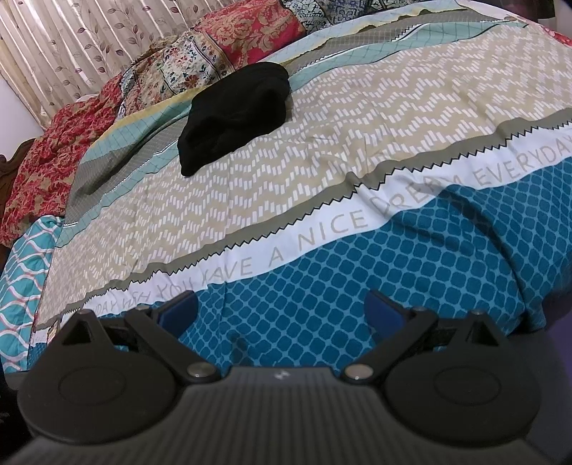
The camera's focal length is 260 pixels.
How far away does the point at (x=291, y=1) sit from the point where this was shot?
(A) 79 cm
(B) 54 cm
B
Which is nearer to us in this shot, the point at (x=296, y=104) or the point at (x=306, y=149)?
(A) the point at (x=296, y=104)
(B) the point at (x=306, y=149)
B
please estimate depth for the point at (x=93, y=197)
(A) 207 cm
(B) 119 cm
(C) 39 cm
(D) 68 cm
D
What is the true 3D distance from the point at (x=306, y=149) to the point at (x=390, y=202)?
(A) 5 cm
(B) 22 cm
(C) 13 cm
(D) 8 cm
C
